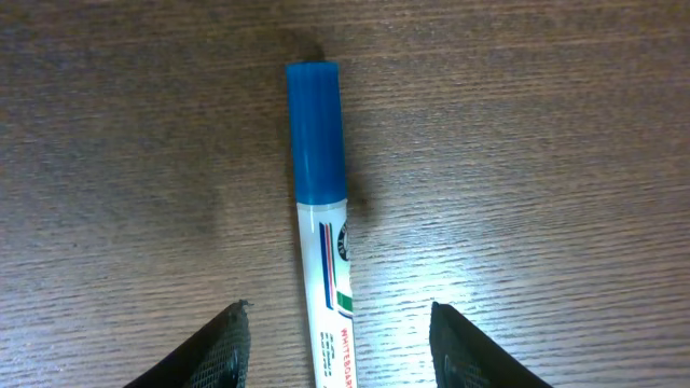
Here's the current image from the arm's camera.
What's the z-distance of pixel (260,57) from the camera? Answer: 103 millimeters.
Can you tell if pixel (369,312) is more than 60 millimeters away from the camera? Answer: Yep.
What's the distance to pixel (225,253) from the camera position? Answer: 118 millimeters.
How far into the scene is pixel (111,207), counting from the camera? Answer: 109 millimeters.
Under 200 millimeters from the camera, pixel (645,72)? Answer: Yep.
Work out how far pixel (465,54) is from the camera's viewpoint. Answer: 109 millimeters.
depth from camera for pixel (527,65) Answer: 112 millimeters.
